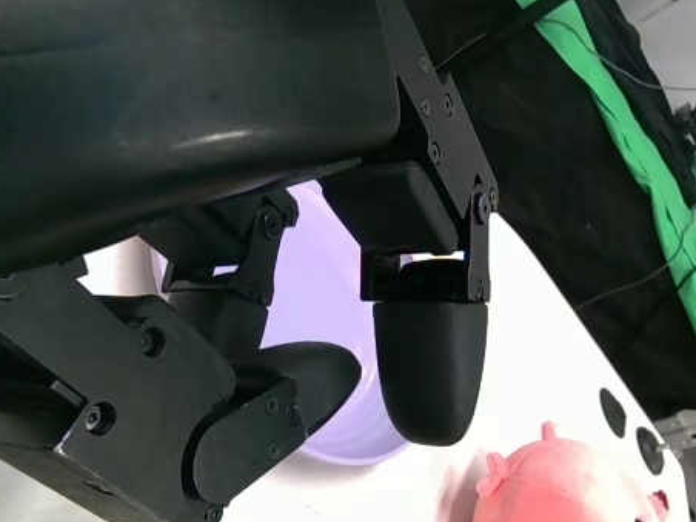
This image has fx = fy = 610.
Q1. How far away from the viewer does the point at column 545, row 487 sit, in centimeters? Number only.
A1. 32.0

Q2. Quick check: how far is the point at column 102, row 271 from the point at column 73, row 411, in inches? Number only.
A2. 8.1

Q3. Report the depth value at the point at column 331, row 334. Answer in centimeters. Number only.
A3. 35.0

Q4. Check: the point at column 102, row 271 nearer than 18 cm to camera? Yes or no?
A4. No

